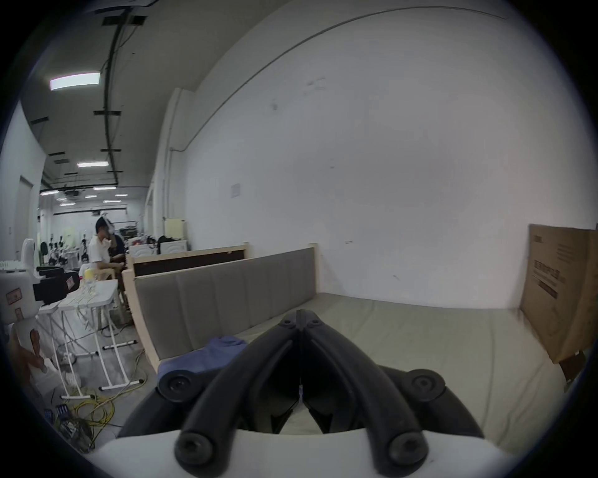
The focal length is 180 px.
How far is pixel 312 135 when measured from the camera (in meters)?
1.288

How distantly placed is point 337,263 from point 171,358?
115.5cm

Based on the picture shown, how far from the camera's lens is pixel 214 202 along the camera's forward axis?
94.84 inches

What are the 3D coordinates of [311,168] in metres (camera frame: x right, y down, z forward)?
(0.101, -0.558, 1.328)

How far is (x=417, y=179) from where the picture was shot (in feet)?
2.830

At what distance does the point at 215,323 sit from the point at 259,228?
118.9 centimetres

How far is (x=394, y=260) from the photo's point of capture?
99.6cm

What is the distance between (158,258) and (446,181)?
2.090 metres

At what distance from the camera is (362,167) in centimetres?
107.6

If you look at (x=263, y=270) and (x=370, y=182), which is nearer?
(x=263, y=270)

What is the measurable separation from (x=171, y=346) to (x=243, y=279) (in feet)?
1.531

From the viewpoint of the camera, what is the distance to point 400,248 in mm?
971

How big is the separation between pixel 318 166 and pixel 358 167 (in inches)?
12.91

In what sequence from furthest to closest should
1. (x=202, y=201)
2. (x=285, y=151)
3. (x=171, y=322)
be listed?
1. (x=202, y=201)
2. (x=285, y=151)
3. (x=171, y=322)

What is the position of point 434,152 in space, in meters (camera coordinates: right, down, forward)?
(0.809, -0.513, 0.764)

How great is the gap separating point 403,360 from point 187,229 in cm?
404.4

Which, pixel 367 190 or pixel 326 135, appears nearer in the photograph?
pixel 367 190

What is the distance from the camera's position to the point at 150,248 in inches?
97.66

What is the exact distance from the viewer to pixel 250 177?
180.8cm

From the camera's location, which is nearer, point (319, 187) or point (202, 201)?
point (319, 187)

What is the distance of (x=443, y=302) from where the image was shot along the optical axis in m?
0.788

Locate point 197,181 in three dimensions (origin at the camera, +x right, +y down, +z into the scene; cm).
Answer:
(-191.9, -109.0, 288.0)

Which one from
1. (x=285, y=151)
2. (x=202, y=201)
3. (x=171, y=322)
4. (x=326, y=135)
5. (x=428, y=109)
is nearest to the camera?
(x=171, y=322)
